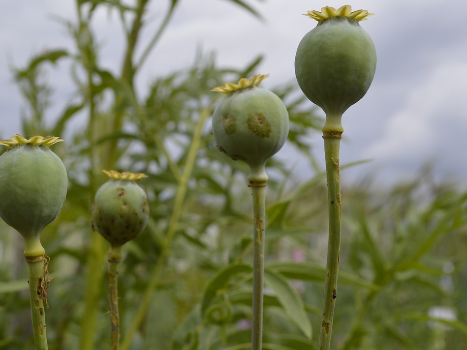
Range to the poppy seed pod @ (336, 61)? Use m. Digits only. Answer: 0.423
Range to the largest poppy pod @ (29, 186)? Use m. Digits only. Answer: 0.415
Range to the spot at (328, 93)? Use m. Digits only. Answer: 0.427
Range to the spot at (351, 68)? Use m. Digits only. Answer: 0.422
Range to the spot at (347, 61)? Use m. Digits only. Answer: 0.423
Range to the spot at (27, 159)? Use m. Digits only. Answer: 0.417
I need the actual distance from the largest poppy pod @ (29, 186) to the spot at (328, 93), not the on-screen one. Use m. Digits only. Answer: 0.157
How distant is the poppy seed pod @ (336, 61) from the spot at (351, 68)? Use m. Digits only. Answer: 0.008
